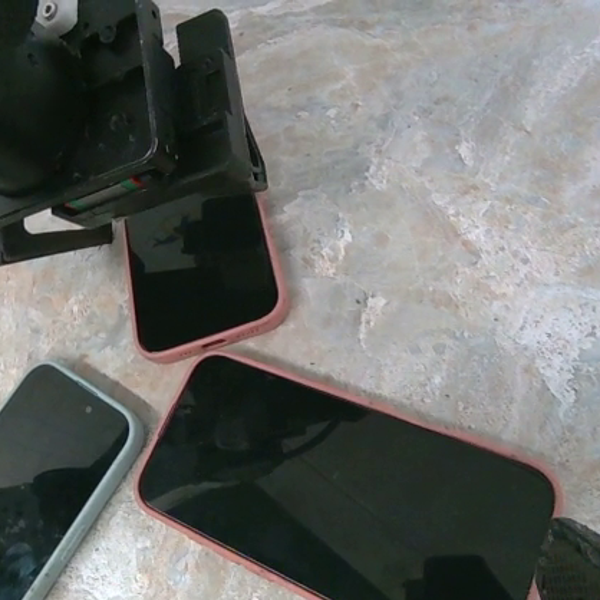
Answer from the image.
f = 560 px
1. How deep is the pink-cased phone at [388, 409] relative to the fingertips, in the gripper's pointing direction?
4.3 inches.
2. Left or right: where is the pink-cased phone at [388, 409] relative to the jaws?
Right.
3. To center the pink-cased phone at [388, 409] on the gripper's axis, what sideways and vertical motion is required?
Right by 1.8 inches, then down by 1.6 inches.
